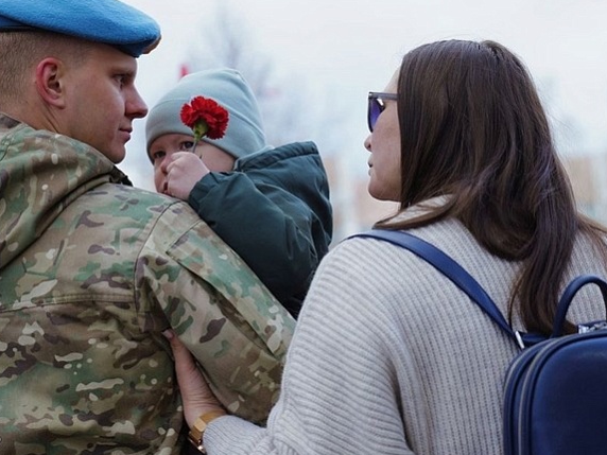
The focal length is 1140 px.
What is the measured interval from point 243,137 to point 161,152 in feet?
0.91

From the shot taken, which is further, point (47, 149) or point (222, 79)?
point (222, 79)

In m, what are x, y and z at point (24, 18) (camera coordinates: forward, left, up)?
(2.96, 0.73, 0.55)

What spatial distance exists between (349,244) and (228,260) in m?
0.40

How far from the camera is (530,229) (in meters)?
2.52

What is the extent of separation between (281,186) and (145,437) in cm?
87

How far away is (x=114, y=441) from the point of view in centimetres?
266

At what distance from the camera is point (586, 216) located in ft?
8.80

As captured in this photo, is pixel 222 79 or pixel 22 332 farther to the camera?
pixel 222 79

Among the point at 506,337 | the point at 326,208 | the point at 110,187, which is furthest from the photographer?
the point at 326,208

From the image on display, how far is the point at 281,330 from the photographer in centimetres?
269

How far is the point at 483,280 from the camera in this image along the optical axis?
2410mm

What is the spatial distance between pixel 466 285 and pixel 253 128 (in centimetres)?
159

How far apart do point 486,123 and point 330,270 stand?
51cm

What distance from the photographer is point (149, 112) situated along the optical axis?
3.55 m

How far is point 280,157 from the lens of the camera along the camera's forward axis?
3317 millimetres

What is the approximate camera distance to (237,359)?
2639 mm

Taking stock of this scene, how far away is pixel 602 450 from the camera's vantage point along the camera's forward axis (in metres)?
2.28

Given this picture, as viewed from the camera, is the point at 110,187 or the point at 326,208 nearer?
the point at 110,187

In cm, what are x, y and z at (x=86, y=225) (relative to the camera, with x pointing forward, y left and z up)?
(271, 52, 1)

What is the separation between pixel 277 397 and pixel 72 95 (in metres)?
0.97

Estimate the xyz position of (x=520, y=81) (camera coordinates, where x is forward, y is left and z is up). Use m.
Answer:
(2.66, -0.50, 0.34)

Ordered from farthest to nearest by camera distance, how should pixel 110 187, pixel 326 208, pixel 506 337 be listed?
pixel 326 208 > pixel 110 187 > pixel 506 337
